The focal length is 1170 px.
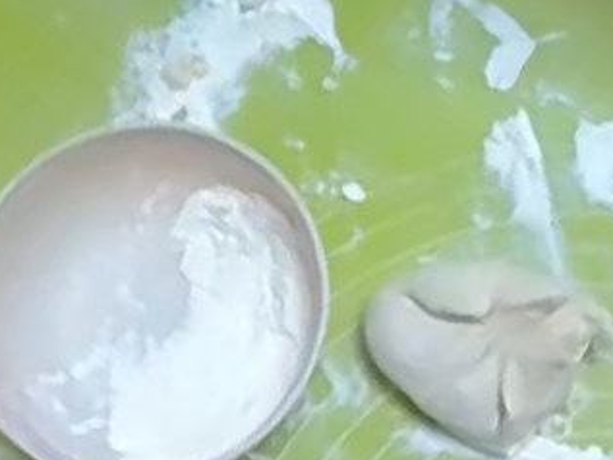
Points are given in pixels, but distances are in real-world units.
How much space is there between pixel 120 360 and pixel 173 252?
1.61 inches

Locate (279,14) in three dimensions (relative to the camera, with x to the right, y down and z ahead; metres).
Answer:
(-0.010, -0.079, 0.428)

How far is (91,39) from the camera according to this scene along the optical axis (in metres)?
0.434

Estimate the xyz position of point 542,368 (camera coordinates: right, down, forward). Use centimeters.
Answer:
(7.4, 4.3, 36.2)

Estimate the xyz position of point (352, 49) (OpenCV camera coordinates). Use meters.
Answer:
(0.017, -0.066, 0.426)

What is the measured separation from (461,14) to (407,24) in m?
0.020

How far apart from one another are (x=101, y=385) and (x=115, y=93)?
0.108 metres

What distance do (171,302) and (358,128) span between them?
0.092 meters

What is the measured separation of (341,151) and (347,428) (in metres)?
0.099

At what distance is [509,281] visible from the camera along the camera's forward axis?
367 mm

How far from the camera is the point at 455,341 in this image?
36.6 centimetres

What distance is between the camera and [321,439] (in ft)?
1.296

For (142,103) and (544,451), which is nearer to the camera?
(544,451)

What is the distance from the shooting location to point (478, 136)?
41.9 cm

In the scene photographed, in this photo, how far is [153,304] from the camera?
40.4 centimetres

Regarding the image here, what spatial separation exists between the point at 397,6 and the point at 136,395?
0.166 m

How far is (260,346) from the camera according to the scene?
1.283 ft

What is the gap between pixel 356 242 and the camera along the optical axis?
412 mm

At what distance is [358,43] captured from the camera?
16.76 inches

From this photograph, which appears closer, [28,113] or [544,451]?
[544,451]
